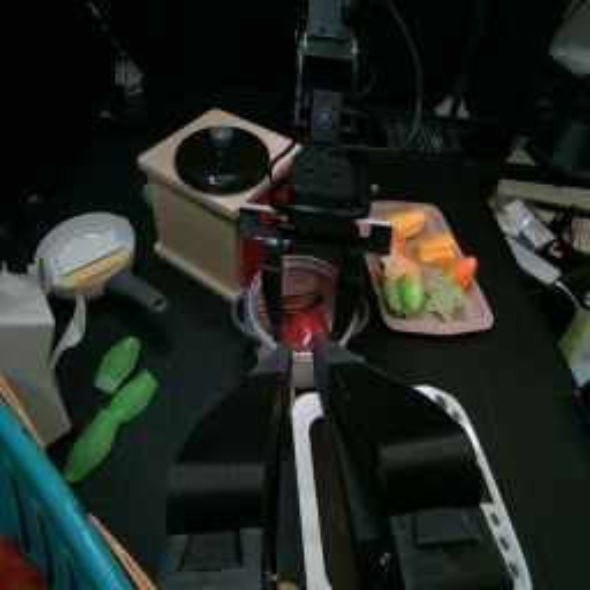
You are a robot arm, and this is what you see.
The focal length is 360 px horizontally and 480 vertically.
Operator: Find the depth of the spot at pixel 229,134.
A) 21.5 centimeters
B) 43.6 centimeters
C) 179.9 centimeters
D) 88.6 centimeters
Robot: B)
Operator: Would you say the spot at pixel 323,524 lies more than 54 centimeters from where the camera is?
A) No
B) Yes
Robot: A)
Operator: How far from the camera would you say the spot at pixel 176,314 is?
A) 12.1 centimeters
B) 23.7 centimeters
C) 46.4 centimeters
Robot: C)
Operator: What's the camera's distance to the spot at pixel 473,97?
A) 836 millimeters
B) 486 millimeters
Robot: A)
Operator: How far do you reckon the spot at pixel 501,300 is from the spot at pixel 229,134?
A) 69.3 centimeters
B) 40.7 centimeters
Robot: B)
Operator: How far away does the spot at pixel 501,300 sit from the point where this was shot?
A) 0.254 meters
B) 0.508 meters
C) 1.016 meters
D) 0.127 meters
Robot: B)
